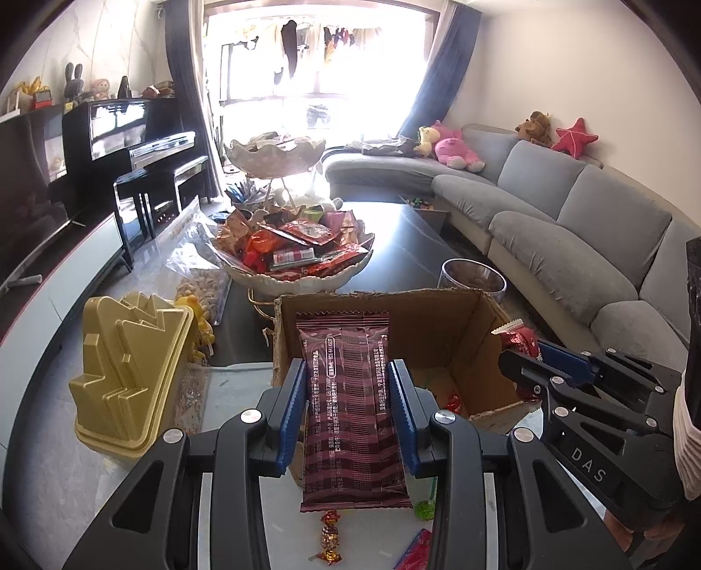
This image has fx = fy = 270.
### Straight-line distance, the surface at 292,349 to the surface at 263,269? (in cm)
19.0 cm

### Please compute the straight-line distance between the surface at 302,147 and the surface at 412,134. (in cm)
239.3 cm

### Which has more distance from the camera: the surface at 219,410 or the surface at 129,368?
the surface at 219,410

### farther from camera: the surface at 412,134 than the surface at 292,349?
yes

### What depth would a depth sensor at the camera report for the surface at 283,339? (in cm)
24.3 cm

